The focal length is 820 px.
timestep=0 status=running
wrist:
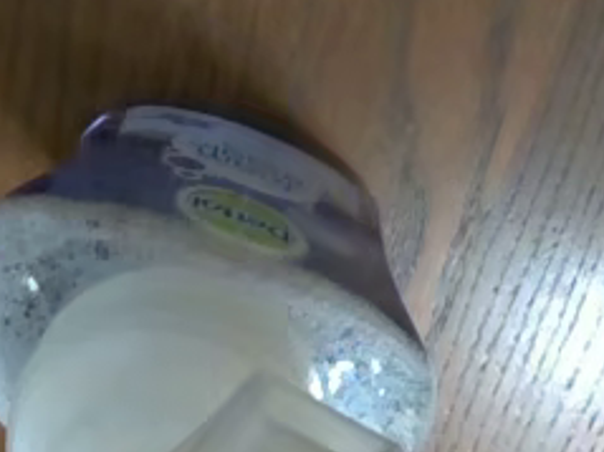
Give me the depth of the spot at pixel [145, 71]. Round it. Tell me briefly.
Depth: 8 inches.
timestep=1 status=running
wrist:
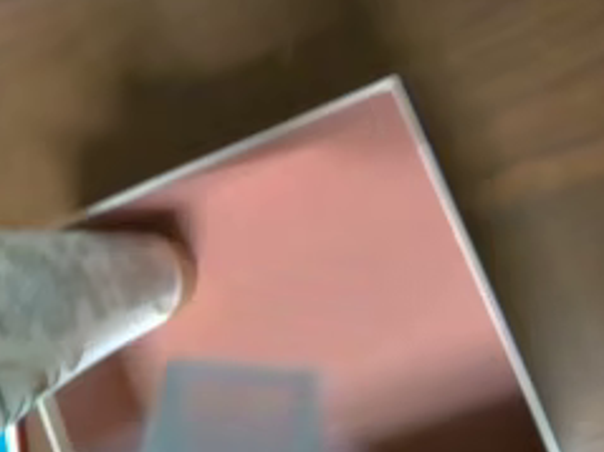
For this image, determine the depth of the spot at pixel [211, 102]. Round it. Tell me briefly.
About 17 inches.
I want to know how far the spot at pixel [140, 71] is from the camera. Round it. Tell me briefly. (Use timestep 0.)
It's 8 inches away.
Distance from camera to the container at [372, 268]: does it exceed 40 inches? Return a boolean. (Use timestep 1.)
False
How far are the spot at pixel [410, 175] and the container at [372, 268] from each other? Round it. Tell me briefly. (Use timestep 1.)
Approximately 2 inches.
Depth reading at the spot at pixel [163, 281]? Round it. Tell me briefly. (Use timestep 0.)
5 inches from the camera.
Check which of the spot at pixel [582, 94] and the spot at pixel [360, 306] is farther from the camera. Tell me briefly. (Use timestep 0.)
The spot at pixel [582, 94], by depth.
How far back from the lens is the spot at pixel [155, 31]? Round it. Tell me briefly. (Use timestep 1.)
The depth is 17 inches.
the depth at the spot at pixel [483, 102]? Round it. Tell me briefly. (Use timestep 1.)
16 inches, roughly.
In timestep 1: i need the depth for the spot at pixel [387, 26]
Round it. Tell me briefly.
I'd estimate 16 inches.
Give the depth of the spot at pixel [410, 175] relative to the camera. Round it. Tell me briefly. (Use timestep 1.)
Estimated at 16 inches.
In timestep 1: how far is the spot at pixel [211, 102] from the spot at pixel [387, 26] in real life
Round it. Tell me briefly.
About 4 inches, straight-line.
